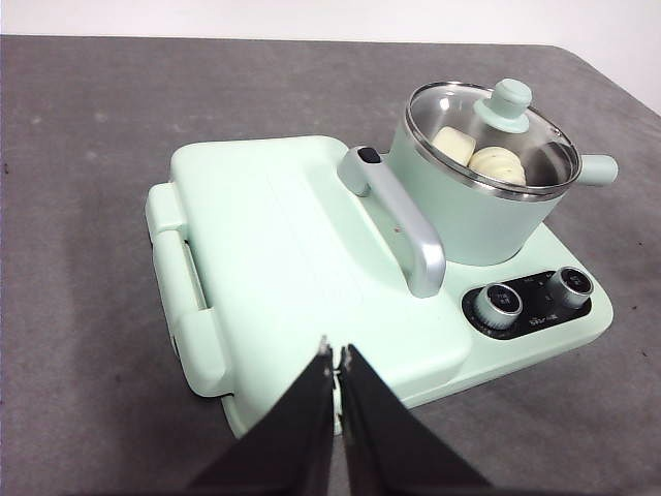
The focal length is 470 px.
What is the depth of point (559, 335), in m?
0.39
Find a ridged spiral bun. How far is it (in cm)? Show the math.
Position in the image: (498, 166)
Opposite edges: (472, 156), (524, 171)
Size in the image = sqrt((524 - 472)^2 + (171 - 156)^2) = 54 px
True size ≈ 4.6 cm
Depth = focal length * true size / size in the image = 470 * 4.6 / 54 = 40.0 cm
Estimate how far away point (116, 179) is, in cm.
47.6
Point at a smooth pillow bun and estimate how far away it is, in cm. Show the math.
Position in the image: (451, 143)
Opposite edges: (437, 135), (472, 154)
Size in the image = sqrt((472 - 437)^2 + (154 - 135)^2) = 40 px
True size ≈ 3.7 cm
Depth = focal length * true size / size in the image = 470 * 3.7 / 40 = 43.5 cm
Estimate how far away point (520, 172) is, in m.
0.42
